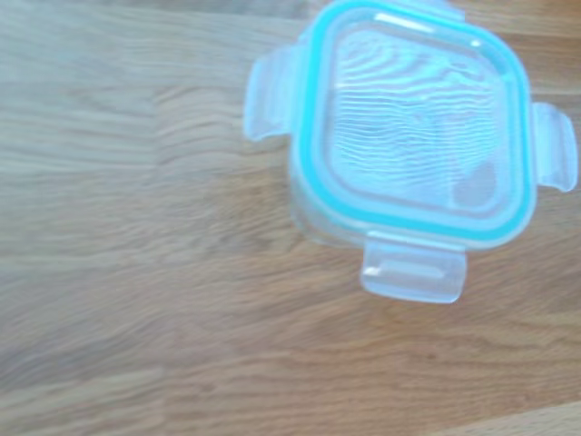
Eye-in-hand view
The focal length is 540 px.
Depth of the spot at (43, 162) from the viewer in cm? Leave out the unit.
27.4
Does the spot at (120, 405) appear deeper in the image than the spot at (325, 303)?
Nope
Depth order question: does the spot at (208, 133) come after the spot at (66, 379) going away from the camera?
Yep
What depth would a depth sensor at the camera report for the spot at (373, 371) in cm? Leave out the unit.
28.5
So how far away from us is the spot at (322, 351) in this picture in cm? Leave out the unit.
28.2
